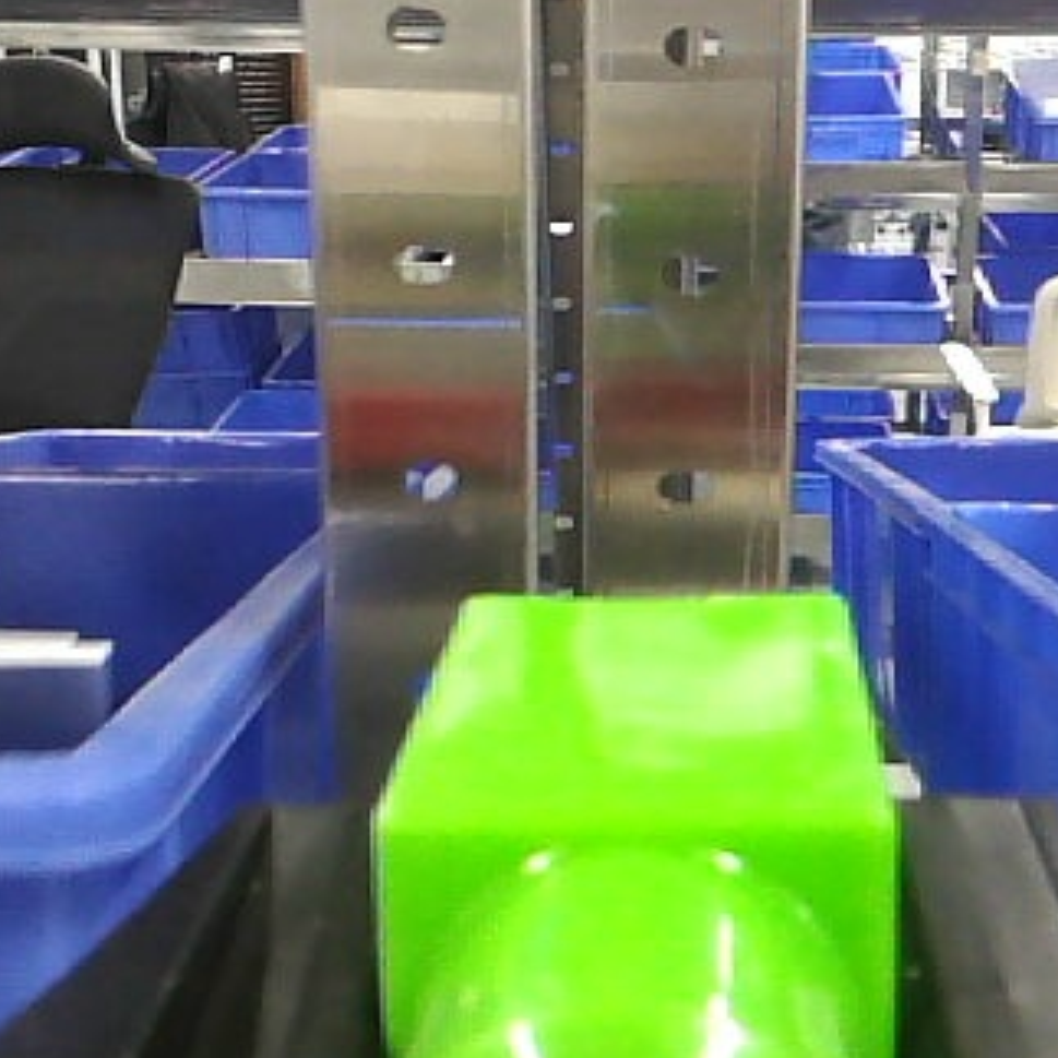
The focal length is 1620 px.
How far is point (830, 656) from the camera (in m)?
0.112
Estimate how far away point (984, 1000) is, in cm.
9.0
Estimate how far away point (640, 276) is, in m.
0.348
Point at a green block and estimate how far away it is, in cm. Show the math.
Position in the image: (637, 817)
Opposite edges: (384, 951), (895, 951)
Apparent span = 895 − 384 = 511 px
True span ≈ 3.0 cm
Distance from the camera = focal length × true span / apparent span = 1620 × 3.0 / 511 = 9.5 cm
